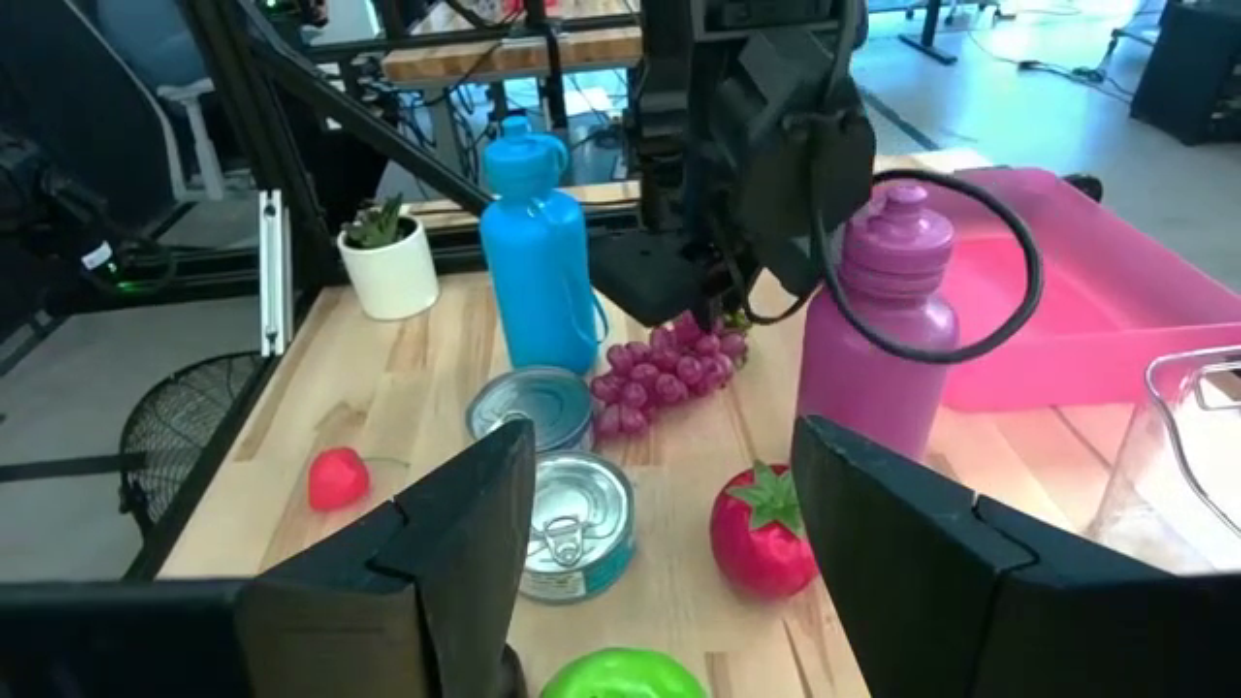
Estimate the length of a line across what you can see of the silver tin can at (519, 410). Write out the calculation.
Physical span ≈ 8.3 cm
Edge pixels: (468, 410), (590, 410)
Span in the image = 590 − 468 = 122 px
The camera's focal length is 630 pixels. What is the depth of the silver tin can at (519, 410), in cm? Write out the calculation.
Distance from the camera = focal length × physical span / span in the image = 630 × 8.3 / 122 = 42.9 cm
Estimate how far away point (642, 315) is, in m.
0.354
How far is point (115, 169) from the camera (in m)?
2.359
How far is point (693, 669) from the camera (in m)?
0.310
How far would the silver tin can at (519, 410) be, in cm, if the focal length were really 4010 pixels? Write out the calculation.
Distance from the camera = focal length × physical span / span in the image = 4010 × 8.3 / 122 = 272.8 cm
